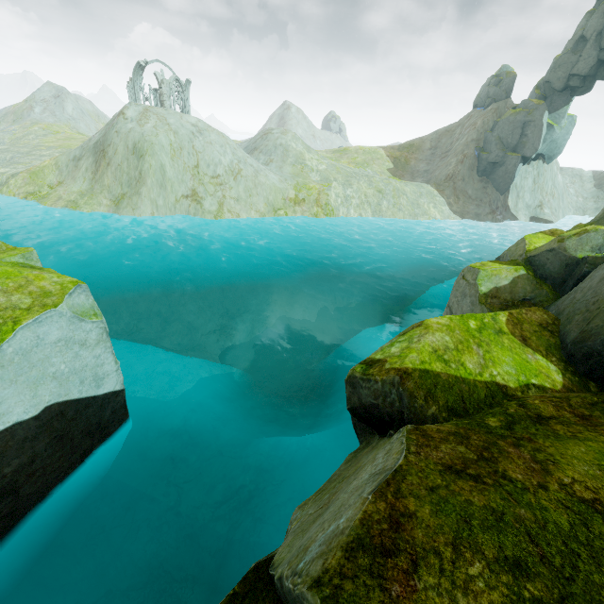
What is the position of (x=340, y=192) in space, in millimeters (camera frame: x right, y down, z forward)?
(4493, -12813, 35500)

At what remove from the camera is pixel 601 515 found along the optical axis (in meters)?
3.19

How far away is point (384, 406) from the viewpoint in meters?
5.87

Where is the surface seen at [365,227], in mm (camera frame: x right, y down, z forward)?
(7501, -8724, 35562)

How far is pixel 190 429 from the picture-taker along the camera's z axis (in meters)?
11.5

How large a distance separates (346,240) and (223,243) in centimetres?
1363

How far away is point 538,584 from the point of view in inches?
101

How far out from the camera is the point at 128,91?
160ft

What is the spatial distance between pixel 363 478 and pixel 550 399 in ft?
12.6

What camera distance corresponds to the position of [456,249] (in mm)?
37156

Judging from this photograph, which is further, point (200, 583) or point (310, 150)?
point (310, 150)

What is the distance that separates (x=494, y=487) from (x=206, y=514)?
8873mm

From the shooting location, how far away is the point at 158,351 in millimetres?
15453

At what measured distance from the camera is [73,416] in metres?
7.03

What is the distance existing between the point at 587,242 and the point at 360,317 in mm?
21917

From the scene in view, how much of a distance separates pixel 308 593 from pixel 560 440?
396 cm

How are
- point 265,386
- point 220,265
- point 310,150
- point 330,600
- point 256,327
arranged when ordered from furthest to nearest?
point 310,150 → point 220,265 → point 256,327 → point 265,386 → point 330,600

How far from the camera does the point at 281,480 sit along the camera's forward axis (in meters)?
9.67

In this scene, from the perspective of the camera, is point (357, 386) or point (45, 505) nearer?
point (357, 386)

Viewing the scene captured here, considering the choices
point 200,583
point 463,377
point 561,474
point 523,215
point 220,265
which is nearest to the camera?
point 561,474

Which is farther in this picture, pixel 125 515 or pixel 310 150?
pixel 310 150

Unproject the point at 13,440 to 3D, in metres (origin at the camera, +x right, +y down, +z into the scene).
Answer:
(-5.54, 2.66, 5.80)

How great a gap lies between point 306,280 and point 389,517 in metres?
26.9
